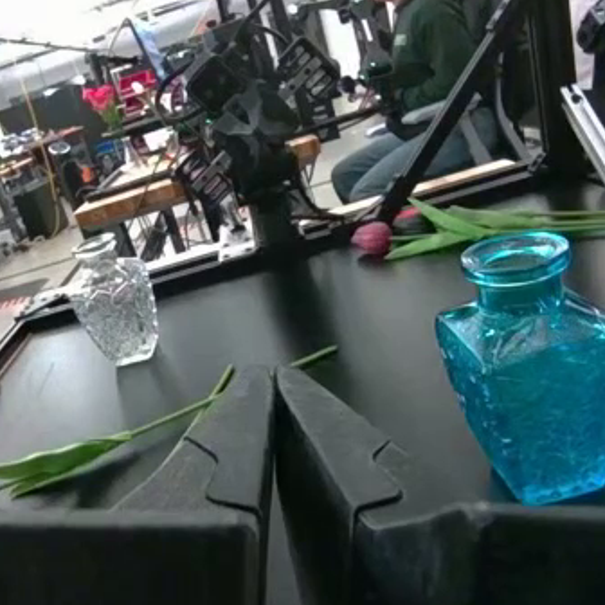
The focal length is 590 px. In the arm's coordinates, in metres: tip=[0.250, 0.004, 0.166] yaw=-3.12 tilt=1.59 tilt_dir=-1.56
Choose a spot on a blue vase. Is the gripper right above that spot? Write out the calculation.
Blue vase: pixel (537, 350)
Where the gripper would land: below the picture
Gap right in the picture: about 0.104 m
Gap up in the picture: about 0.133 m
Picture right, in the arm's axes = (cos(yaw), sin(yaw)) = (cos(-3.12), sin(-3.12)) = (-1.000, -0.022)
Picture up, in the arm's axes = (-sin(yaw), cos(yaw)) = (0.022, -1.000)
Move = gap right * picture right + gap up * picture up = 0.104 * (-1.000, -0.022) + 0.133 * (0.022, -1.000) = (-0.101, -0.135) m
New position = tip + move = (0.250, 0.004) + (-0.101, -0.135) = (0.149, -0.131) m
Length of the move = sqrt((-0.101)^2 + (-0.135)^2) = 0.169 m
Lined up (within 0.02 m)? 0.169 >= 0.02, so no
